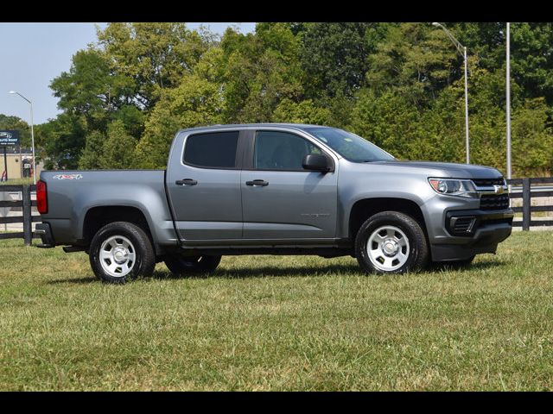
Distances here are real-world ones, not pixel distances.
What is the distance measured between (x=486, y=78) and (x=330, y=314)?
5435cm

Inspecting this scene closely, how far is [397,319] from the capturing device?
24.9 ft

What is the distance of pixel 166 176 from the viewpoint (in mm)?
11992

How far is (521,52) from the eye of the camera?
209 feet

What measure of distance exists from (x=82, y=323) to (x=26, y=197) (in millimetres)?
14168

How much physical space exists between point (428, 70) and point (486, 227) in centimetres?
5751

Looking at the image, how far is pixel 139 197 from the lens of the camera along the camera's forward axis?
12.0 meters

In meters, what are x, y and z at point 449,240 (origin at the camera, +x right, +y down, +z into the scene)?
(2.00, 0.38, 11.05)

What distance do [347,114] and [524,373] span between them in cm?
5988

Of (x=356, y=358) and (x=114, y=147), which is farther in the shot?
(x=114, y=147)

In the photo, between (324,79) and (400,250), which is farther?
(324,79)

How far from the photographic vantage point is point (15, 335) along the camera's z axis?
7418 mm

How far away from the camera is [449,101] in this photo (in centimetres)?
5969

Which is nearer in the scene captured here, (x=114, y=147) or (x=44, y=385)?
(x=44, y=385)

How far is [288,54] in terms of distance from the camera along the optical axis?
75.1 meters

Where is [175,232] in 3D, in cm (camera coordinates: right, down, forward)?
(-126, 32, 1196)

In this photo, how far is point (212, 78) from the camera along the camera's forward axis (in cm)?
7825

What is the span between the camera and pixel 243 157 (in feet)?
39.1

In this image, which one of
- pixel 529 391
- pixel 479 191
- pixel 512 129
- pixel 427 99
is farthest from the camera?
pixel 427 99

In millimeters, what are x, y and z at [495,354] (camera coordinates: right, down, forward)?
(1365, 918, 5965)

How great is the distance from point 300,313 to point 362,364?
2.40 meters

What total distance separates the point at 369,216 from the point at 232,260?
403cm

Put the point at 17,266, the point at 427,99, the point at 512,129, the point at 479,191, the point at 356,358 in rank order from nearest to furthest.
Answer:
the point at 356,358 < the point at 479,191 < the point at 17,266 < the point at 512,129 < the point at 427,99
